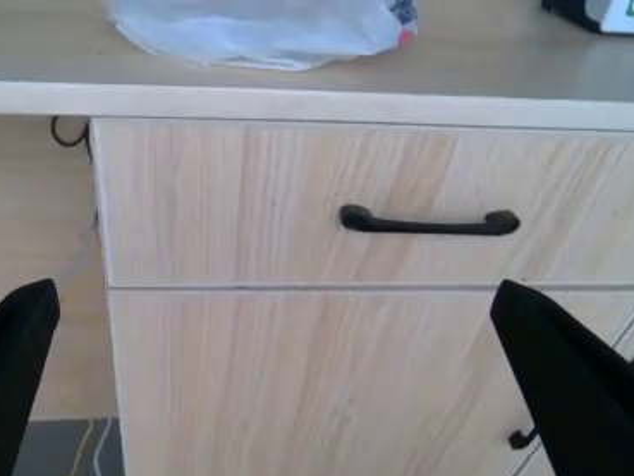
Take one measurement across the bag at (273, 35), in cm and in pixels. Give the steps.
Real size ≈ 17.9 cm
Edge pixels: (124, 35), (413, 35)
Size in the image = 413 - 124 = 289 px
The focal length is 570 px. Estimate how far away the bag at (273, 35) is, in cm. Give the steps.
Depth = focal length * real size / size in the image = 570 * 17.9 / 289 = 35.3 cm
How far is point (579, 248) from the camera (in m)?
0.43
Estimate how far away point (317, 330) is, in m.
0.46
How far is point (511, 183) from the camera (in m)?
0.39
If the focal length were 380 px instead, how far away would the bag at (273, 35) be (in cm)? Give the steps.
Depth = focal length * real size / size in the image = 380 * 17.9 / 289 = 23.5 cm
